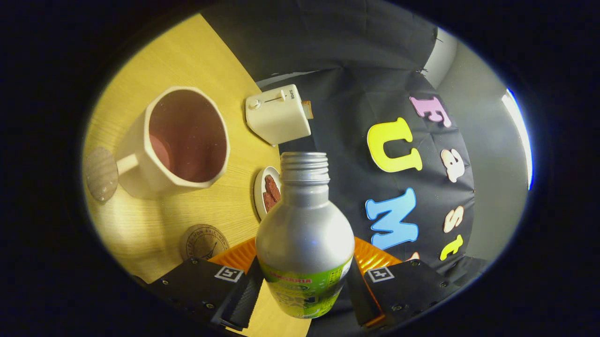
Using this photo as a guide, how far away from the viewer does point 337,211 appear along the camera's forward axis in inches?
3.58

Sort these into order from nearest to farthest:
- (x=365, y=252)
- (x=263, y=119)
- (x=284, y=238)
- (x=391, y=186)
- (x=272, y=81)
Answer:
(x=284, y=238), (x=365, y=252), (x=263, y=119), (x=391, y=186), (x=272, y=81)

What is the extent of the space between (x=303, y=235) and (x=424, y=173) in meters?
0.843

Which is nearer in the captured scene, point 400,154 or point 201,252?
point 201,252

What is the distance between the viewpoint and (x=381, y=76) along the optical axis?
2.370 feet

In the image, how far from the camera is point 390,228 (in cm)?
61.3

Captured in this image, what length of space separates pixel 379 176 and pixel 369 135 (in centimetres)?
23.7

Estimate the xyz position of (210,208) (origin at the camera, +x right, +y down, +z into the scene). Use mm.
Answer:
(-130, 54, 182)

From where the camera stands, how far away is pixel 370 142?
67.5 cm

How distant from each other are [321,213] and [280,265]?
0.143 ft

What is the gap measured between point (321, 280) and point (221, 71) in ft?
1.755

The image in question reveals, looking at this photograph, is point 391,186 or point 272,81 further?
point 272,81

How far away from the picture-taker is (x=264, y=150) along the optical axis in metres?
0.481

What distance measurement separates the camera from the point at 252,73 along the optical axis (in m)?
0.704

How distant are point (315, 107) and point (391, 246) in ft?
3.003

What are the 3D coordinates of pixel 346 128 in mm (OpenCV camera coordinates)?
(207, -262, 701)

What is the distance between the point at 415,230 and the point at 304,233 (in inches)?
32.77

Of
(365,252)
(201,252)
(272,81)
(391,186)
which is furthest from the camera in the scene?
(272,81)

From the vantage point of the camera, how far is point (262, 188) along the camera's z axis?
12.44 inches

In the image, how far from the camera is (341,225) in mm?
85

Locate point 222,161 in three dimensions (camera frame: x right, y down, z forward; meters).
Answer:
(-0.062, -0.012, 0.106)

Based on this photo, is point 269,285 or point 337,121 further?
point 337,121

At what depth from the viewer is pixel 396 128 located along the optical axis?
66.9 cm
